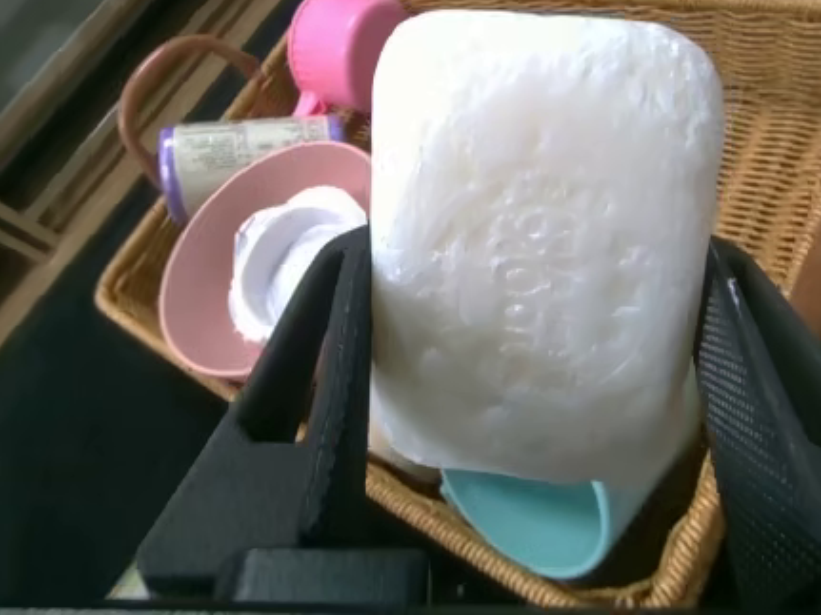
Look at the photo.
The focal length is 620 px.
Question: Any idea how wide the white rounded soap bar is? Roughly is fine.
Answer: The white rounded soap bar: about 62 mm.

Question: How far does the white rounded soap bar extend at its longest? Roughly is fine.
Answer: About 92 mm, I think.

